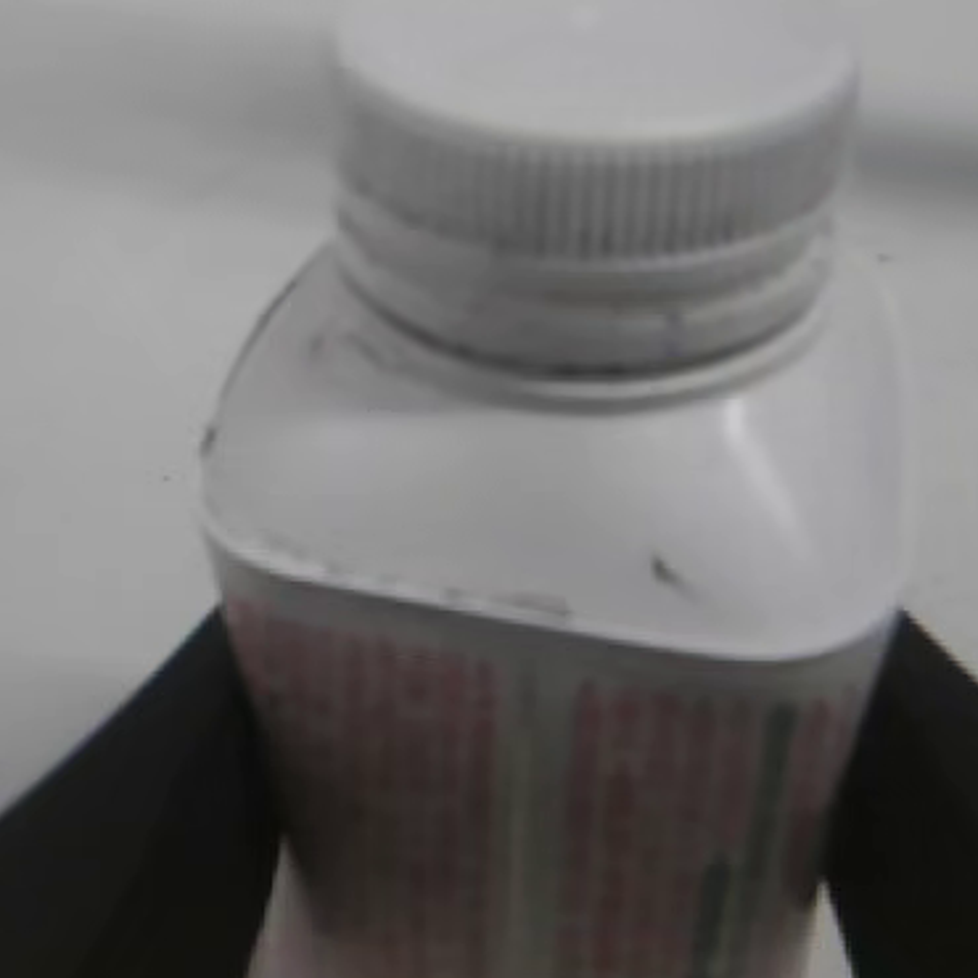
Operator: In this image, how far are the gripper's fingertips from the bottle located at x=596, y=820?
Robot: Approx. 25 mm.
